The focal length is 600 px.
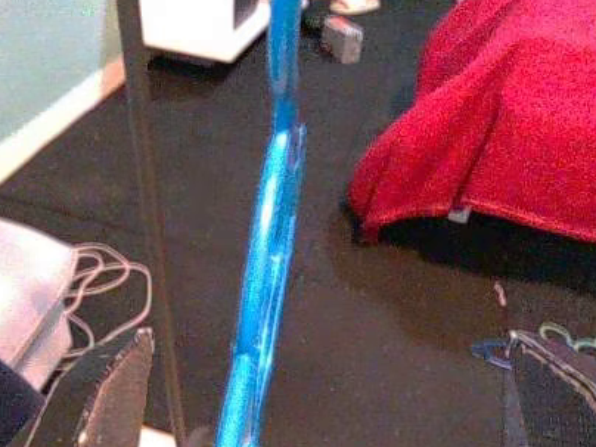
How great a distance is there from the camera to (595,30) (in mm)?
1283

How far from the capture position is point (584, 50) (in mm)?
1231

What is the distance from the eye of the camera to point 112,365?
0.087 metres

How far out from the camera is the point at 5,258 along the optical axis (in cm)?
80.9

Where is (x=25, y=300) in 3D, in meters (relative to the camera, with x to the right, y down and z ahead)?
(-0.362, 0.101, 0.776)

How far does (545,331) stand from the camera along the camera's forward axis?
1306 mm

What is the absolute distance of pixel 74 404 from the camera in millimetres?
78

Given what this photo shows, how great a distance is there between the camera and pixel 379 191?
1.384 meters

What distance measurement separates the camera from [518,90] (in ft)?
3.985

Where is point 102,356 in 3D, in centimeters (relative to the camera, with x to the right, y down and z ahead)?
(-3.0, 2.0, 9.0)

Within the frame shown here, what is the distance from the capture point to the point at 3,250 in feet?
2.699

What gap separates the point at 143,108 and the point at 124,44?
0.187ft

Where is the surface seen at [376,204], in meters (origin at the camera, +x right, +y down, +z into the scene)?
(0.180, -0.044, 1.399)
